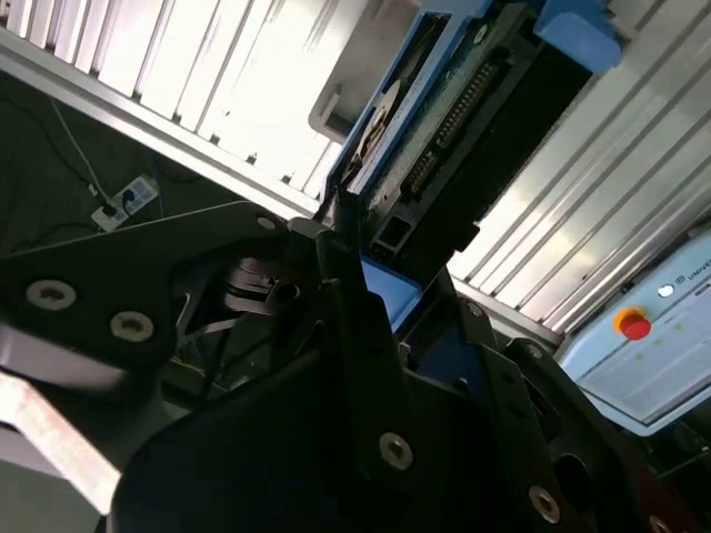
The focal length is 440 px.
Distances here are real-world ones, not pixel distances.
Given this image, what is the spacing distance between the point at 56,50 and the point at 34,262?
44.0 cm

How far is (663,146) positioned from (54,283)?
0.533 meters

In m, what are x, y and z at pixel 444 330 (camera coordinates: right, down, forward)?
(0.025, 0.018, 0.122)

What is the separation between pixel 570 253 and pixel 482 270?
10.1 centimetres

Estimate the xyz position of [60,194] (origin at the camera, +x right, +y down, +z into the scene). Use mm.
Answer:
(-897, -214, 1336)

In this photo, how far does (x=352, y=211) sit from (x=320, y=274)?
0.128 ft

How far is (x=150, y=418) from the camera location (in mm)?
66

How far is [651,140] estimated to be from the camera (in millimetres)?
438

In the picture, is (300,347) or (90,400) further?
(300,347)

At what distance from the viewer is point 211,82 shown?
16.17 inches

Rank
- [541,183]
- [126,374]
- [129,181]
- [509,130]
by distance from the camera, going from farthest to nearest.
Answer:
1. [129,181]
2. [541,183]
3. [509,130]
4. [126,374]

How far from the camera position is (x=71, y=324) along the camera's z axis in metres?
0.062

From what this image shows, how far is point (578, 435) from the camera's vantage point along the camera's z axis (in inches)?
3.85

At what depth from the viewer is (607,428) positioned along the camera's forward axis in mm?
99

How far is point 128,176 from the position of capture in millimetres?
1306

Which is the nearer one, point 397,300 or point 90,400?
point 90,400

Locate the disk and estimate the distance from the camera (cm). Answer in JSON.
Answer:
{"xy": [444, 123], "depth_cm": 11.5}

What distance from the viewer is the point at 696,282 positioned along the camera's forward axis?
0.477m
